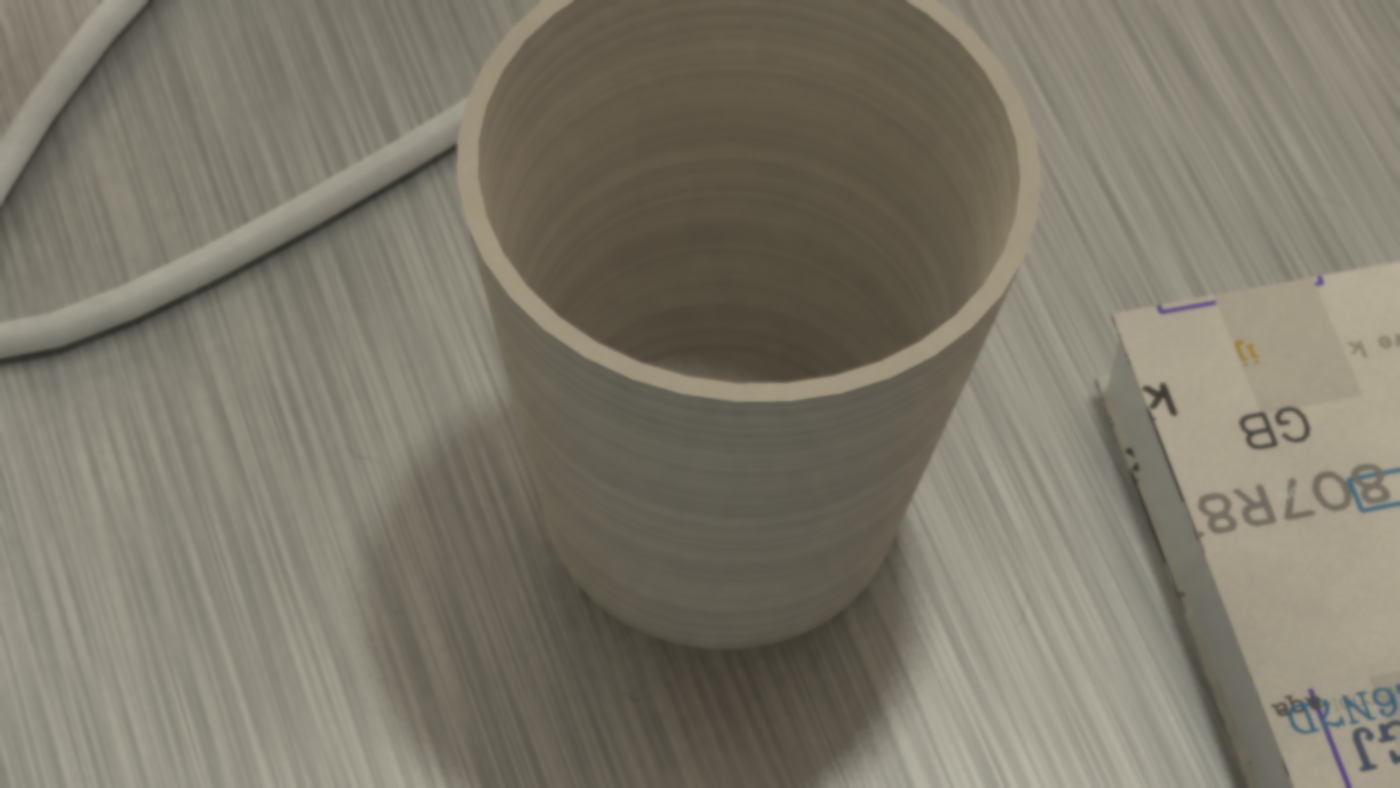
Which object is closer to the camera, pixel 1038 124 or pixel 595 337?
pixel 595 337

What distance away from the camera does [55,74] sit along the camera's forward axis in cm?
58.4

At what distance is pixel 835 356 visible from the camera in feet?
1.803

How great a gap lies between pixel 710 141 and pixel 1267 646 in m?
0.118

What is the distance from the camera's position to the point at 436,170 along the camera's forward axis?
0.583 metres

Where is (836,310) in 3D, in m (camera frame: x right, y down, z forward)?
(0.022, -0.014, 0.543)

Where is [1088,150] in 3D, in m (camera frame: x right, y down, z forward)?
(0.070, -0.044, 0.592)

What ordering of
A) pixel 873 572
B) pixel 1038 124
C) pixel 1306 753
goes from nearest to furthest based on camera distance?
pixel 1306 753 → pixel 873 572 → pixel 1038 124

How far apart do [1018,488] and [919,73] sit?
8.5 cm

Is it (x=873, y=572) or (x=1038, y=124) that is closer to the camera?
(x=873, y=572)

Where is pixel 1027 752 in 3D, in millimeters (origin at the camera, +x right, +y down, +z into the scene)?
(52, 57, 523)

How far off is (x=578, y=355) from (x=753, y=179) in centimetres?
8.4

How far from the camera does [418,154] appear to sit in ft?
1.900

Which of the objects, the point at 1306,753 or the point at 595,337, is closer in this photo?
the point at 1306,753

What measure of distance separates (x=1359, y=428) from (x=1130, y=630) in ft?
0.163

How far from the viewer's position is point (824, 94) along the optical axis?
0.512m

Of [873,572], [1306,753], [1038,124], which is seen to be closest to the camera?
[1306,753]

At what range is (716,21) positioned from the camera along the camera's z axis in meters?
0.504

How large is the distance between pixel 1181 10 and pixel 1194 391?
10.1 cm

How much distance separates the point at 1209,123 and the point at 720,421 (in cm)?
17.4

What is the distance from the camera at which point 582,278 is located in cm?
53.0

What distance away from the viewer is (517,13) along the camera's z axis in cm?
60.4

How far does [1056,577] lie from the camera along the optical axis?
541mm
